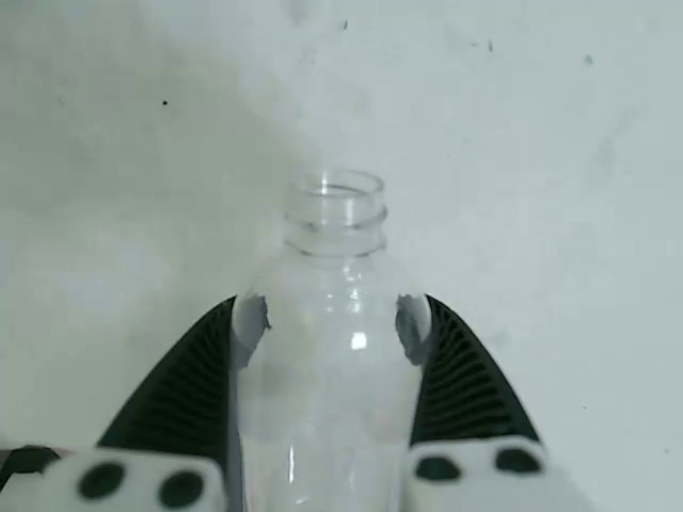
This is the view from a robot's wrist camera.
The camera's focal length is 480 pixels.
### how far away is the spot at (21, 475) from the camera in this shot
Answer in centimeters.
17.8 cm

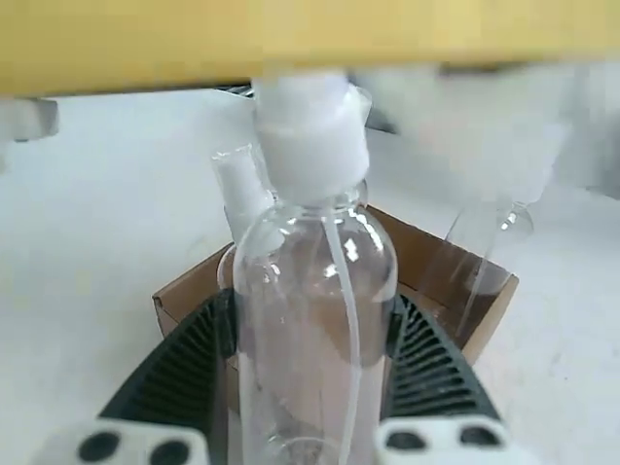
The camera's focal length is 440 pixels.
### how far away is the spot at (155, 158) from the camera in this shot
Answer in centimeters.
48.3 cm

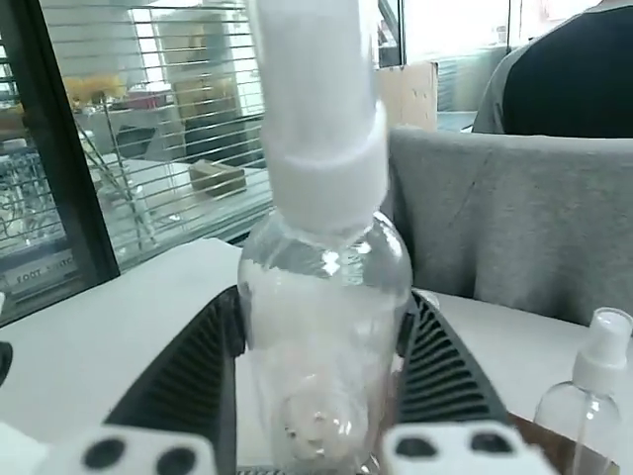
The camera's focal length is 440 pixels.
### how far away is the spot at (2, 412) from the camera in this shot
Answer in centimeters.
39.5 cm

